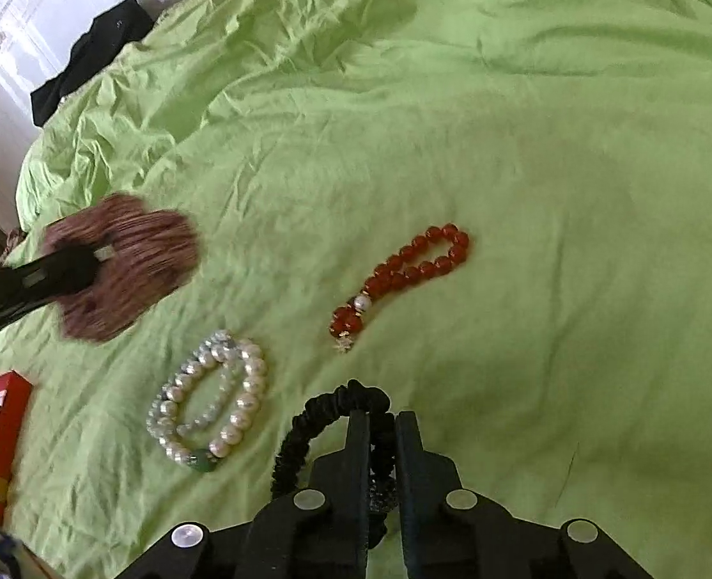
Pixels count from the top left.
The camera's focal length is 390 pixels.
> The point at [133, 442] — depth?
~18.7 cm
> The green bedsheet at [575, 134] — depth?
~17.7 cm
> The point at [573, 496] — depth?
~9.2 cm
